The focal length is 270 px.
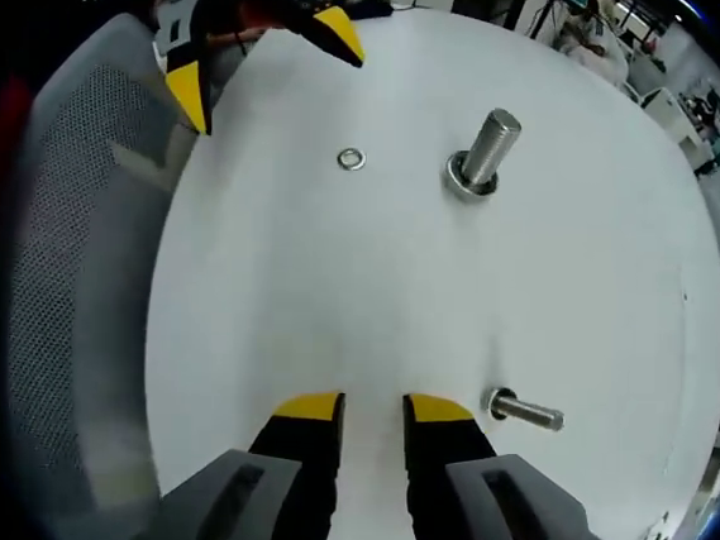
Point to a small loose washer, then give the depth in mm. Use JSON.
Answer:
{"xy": [351, 158], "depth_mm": 178}

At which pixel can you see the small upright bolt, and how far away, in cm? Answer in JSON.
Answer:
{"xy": [524, 411], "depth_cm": 9.7}

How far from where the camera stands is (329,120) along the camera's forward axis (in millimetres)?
189

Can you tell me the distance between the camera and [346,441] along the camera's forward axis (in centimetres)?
13.0

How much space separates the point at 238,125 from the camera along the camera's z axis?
19.0 cm

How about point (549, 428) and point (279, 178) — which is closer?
point (549, 428)

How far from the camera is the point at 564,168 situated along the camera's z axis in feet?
0.61

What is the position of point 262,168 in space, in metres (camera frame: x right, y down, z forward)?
(-0.070, -0.074, 0.176)

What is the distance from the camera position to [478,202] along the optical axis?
170 mm

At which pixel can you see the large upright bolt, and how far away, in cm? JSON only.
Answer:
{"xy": [486, 152], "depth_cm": 12.9}

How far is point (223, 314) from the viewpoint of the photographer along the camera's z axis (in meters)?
0.15

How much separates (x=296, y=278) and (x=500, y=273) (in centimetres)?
12.8

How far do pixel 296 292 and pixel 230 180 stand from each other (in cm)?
10.1

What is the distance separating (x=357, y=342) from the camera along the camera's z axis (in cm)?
14.5

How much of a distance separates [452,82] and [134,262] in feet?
1.07

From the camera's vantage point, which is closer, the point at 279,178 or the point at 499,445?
the point at 499,445

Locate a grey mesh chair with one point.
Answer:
(76, 286)

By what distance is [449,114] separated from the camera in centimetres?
19.4

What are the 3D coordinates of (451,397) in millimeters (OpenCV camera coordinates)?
(53, 74, 137)

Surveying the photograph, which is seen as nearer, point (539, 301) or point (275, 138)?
point (539, 301)

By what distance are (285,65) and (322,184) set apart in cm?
17.5
